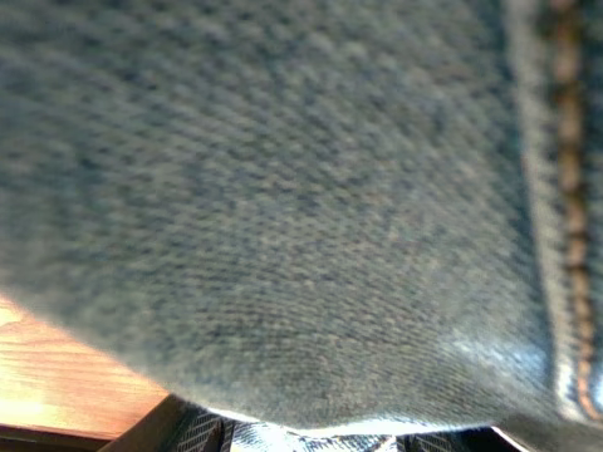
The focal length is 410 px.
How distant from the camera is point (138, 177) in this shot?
5.3 cm

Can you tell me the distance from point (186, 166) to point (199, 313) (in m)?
0.023

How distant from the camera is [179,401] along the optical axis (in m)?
0.067

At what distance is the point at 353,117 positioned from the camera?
0.166ft

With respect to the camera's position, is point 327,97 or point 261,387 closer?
point 327,97

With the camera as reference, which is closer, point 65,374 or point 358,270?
point 358,270

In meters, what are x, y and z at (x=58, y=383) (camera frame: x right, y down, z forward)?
(-0.107, 0.069, 0.183)

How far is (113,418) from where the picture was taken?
0.222m

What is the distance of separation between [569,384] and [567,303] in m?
0.017

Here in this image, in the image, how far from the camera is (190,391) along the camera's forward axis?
6.8cm

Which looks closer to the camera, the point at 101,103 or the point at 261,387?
the point at 101,103

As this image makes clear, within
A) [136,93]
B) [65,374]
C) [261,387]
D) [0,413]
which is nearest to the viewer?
[136,93]

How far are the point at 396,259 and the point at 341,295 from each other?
1.0 centimetres

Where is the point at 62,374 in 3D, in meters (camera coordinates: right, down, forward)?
(-0.099, 0.062, 0.172)

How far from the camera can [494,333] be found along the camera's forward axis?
6.5 cm

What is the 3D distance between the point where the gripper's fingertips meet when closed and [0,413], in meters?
0.254

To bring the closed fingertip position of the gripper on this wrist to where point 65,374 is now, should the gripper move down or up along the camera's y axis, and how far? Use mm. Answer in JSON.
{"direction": "down", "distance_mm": 27}

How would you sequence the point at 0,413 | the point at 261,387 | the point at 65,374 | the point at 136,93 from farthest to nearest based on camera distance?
1. the point at 0,413
2. the point at 65,374
3. the point at 261,387
4. the point at 136,93

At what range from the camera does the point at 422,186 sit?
55 mm

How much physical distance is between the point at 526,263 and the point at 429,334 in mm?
19

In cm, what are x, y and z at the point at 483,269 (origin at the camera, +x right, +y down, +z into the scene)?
(2.7, 0.6, 6.0)

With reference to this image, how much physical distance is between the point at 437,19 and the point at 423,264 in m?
0.033

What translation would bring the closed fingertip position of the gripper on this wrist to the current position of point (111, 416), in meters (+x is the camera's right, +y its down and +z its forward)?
(-0.105, 0.068, 0.125)

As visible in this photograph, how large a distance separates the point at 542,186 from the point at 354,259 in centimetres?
2.7

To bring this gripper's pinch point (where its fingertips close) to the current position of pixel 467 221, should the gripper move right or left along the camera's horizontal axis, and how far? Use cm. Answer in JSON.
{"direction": "right", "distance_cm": 2.0}

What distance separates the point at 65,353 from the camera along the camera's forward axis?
0.150 m

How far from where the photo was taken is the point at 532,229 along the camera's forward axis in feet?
0.181
